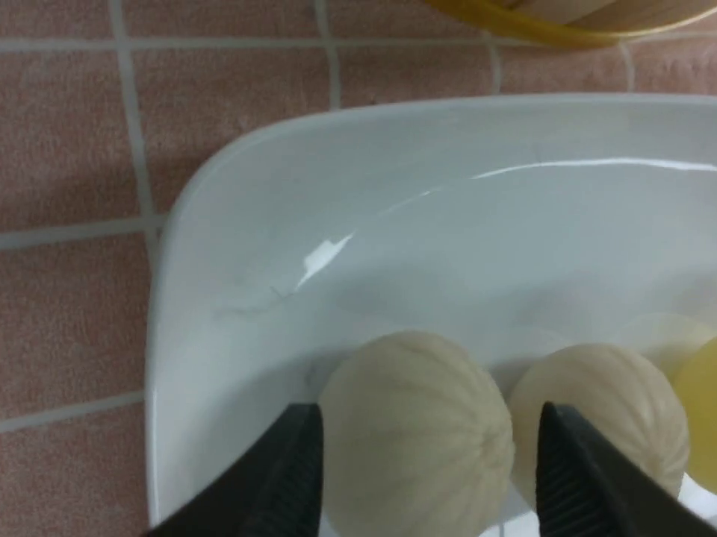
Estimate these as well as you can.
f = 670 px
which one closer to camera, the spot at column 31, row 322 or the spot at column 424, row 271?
the spot at column 31, row 322
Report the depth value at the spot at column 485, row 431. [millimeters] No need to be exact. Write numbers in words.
one hundred forty-four millimetres
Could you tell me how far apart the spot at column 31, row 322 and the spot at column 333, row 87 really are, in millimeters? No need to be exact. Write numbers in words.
eighty-eight millimetres
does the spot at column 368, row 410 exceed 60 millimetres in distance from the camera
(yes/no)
yes
